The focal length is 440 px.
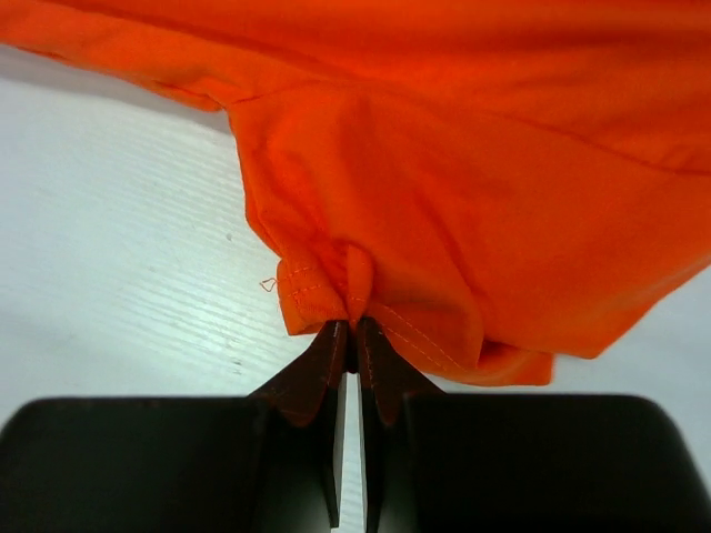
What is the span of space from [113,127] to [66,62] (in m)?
0.030

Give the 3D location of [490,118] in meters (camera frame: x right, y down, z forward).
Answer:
(0.052, -0.055, 0.163)

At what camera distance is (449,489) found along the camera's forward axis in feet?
0.109

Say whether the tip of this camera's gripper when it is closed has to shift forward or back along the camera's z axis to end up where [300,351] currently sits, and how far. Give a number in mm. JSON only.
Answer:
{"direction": "back", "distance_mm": 42}

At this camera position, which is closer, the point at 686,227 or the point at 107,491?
the point at 107,491

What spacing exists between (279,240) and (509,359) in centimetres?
10.3

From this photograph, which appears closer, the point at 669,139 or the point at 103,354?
the point at 669,139

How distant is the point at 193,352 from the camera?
190 millimetres

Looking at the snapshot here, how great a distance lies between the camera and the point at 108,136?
17.7 cm

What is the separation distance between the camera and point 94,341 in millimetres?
191

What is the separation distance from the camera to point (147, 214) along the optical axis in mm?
181

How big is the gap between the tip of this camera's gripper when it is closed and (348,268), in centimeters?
2.3

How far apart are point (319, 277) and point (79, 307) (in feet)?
0.362

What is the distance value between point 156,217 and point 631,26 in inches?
7.64

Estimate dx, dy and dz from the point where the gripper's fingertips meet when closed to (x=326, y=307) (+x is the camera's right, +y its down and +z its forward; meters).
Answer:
(-0.009, -0.006, 0.007)

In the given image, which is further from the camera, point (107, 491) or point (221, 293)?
point (221, 293)

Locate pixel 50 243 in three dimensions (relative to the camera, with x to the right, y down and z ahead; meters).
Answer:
(-0.128, -0.009, 0.185)

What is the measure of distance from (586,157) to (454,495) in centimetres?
16.5

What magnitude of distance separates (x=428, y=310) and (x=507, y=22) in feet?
0.356

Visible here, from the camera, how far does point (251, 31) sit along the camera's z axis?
0.163m

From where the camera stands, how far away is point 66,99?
175 mm

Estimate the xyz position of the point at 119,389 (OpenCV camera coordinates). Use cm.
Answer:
(-10.4, 5.6, 19.4)

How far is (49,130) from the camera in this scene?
0.582 feet

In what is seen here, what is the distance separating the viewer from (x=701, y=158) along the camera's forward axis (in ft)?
0.528

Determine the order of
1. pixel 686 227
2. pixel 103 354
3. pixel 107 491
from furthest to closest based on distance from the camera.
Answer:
pixel 103 354
pixel 686 227
pixel 107 491

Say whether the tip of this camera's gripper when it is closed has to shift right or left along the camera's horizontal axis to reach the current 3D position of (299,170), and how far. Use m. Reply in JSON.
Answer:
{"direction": "left", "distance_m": 0.020}

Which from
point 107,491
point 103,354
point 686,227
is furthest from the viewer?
point 103,354
